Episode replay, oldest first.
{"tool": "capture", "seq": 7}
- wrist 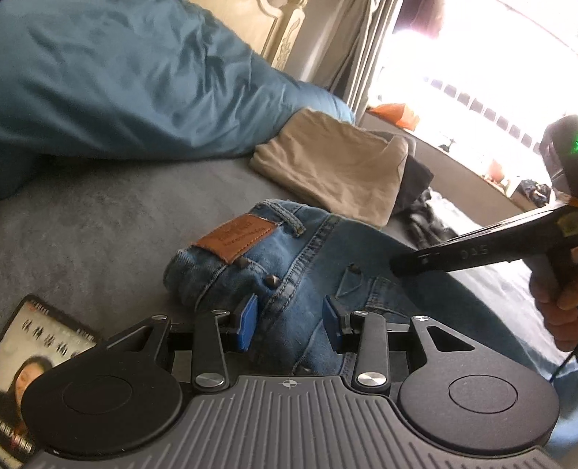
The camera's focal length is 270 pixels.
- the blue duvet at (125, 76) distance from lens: 21.6 cm
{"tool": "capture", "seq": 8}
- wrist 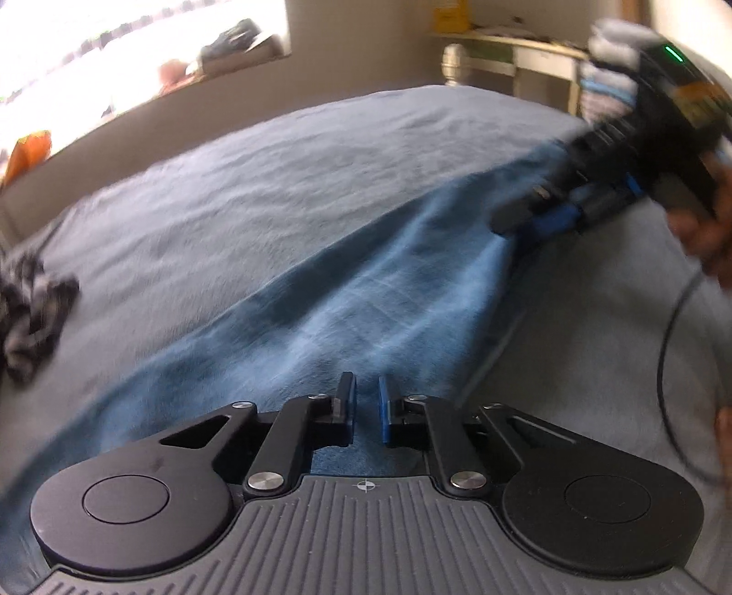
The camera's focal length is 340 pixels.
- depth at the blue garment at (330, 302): 23.1 cm
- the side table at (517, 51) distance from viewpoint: 103.2 cm
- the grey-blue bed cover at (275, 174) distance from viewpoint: 43.3 cm
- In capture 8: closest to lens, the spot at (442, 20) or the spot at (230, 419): the spot at (230, 419)
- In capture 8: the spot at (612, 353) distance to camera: 18.5 cm
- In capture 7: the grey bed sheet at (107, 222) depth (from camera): 21.4 cm
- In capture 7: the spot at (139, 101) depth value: 24.0 cm
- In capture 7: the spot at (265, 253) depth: 17.8 cm
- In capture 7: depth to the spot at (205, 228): 26.1 cm
